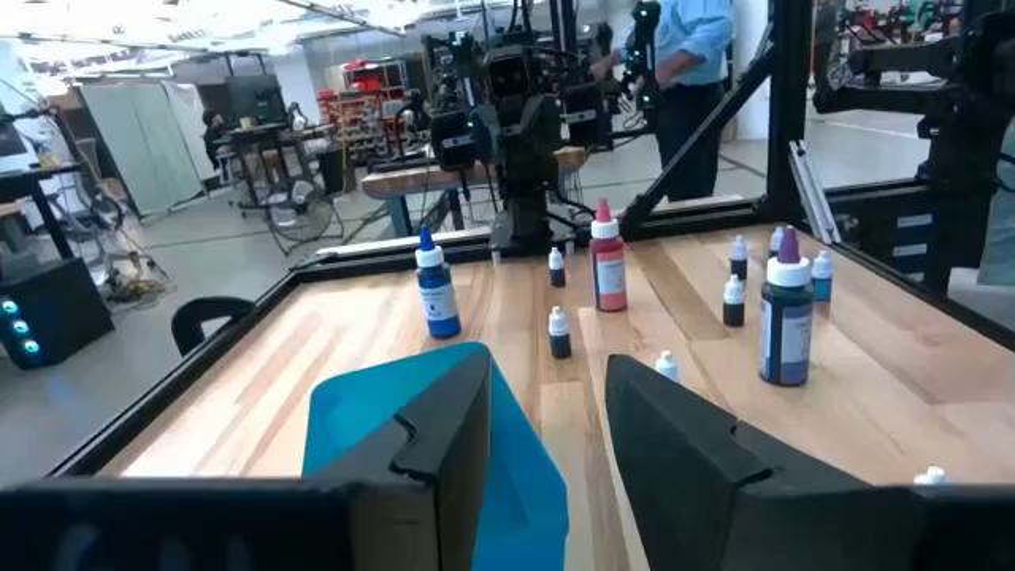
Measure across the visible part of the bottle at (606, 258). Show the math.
Actual size ~ 12.2 cm
Endpoints: (602, 198), (610, 309)
Apparent size = sqrt((610 - 602)**2 + (309 - 198)**2) = 111 px
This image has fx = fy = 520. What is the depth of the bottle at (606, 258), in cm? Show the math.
Distance = focal length * actual size / apparent size = 520 * 12.2 / 111 = 57.2 cm
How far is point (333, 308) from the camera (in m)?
0.705
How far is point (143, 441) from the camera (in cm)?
45.9
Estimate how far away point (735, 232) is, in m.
0.763
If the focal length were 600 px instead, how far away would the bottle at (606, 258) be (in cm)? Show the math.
Distance = focal length * actual size / apparent size = 600 * 12.2 / 111 = 65.9 cm
